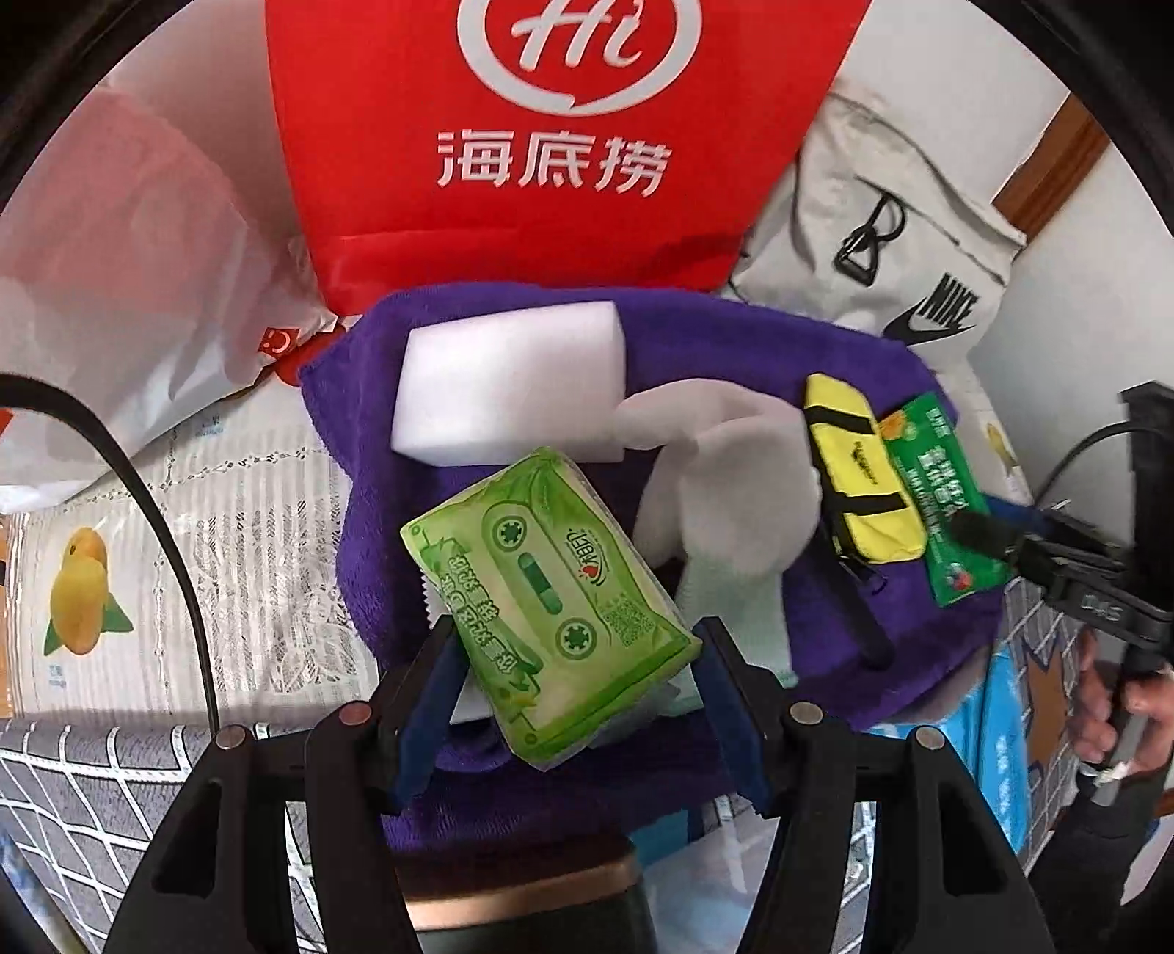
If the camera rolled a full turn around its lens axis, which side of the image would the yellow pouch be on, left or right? Right.
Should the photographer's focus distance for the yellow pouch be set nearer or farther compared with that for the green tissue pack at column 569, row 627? Farther.
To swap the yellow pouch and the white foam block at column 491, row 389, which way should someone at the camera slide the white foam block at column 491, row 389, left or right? Right.
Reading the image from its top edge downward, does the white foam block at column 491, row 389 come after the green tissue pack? No.
